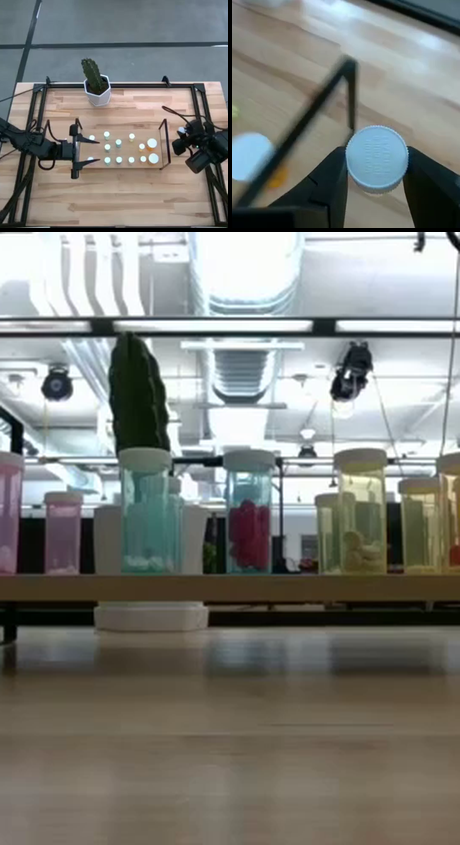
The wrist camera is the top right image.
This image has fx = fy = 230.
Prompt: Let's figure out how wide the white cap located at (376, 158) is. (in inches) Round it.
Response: 1 inch

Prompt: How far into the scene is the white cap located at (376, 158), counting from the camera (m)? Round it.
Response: 0.10 metres

